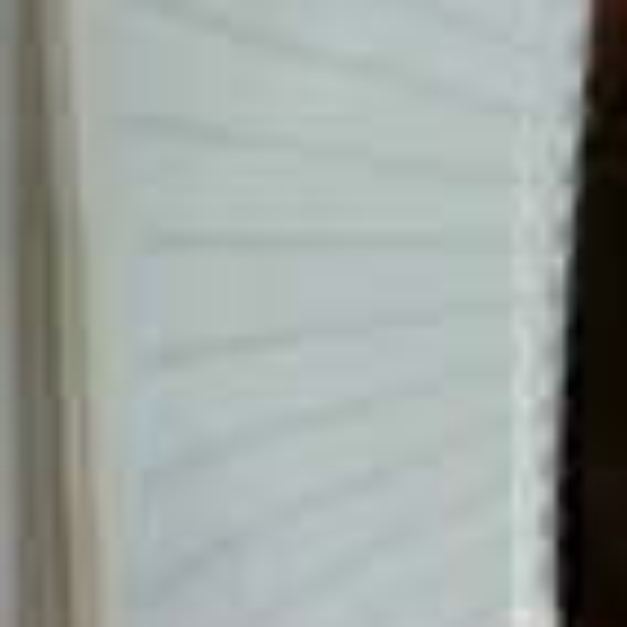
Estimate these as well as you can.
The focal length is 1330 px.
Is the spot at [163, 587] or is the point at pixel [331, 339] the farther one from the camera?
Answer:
The point at pixel [331, 339]
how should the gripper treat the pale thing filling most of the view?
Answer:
Grip gently, avoid bending it
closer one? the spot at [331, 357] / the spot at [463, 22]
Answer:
The spot at [331, 357]
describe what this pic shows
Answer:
A blurry close-up of a pale bluish-white surface with thin grey lines, possibly a ruled notebook page, with a rough right edge against a dark background and a beige strip along the left.
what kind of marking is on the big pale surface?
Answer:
It has thin grey lines that fan out toward the left and draw closer together toward the right.
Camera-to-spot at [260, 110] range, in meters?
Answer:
Roughly 0.103 m
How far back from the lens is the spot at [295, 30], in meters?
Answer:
Roughly 0.108 m
